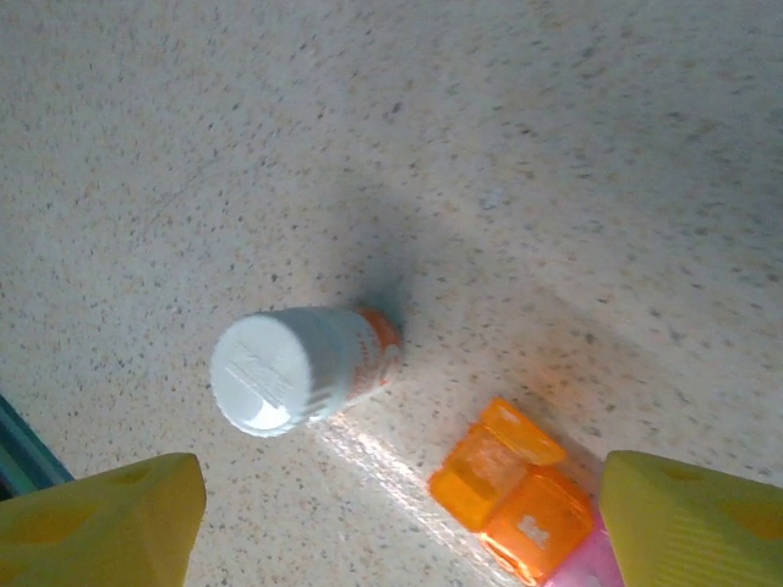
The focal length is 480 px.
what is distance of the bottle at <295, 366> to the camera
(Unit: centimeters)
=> 15.2
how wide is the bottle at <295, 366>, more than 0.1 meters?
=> no
